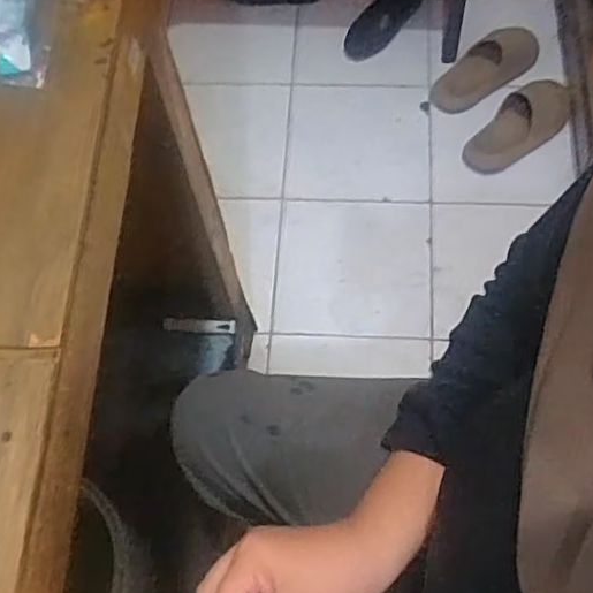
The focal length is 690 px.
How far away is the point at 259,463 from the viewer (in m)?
0.691

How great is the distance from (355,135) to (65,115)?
1.041 m

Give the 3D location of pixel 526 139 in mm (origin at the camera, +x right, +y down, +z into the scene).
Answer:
(471, -318, 1429)

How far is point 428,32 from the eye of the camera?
158.6 centimetres

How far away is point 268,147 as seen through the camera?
145.9 cm

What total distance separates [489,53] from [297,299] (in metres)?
0.738

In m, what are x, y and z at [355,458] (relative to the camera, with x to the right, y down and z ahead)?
(0.059, 0.161, 0.673)

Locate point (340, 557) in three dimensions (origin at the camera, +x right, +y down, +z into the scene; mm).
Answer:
(26, 153, 391)

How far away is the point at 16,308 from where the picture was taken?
0.451 metres

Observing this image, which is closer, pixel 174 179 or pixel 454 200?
pixel 174 179

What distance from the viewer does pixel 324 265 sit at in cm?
135.3

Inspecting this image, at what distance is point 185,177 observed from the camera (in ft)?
2.695

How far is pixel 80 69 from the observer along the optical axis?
1.765ft

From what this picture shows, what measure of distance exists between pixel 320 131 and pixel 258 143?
0.138 metres

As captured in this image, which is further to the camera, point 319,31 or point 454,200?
point 319,31

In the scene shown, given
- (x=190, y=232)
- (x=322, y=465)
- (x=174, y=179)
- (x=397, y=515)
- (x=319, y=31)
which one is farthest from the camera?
(x=319, y=31)

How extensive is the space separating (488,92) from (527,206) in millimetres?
319

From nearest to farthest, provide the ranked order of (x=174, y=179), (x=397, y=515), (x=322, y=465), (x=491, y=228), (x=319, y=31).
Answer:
(x=397, y=515) → (x=322, y=465) → (x=174, y=179) → (x=491, y=228) → (x=319, y=31)

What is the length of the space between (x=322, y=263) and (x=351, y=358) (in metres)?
0.198

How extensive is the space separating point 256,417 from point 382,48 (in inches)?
44.43

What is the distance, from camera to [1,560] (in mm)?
380

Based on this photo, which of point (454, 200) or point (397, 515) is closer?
point (397, 515)

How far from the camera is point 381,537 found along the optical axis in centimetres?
39.6
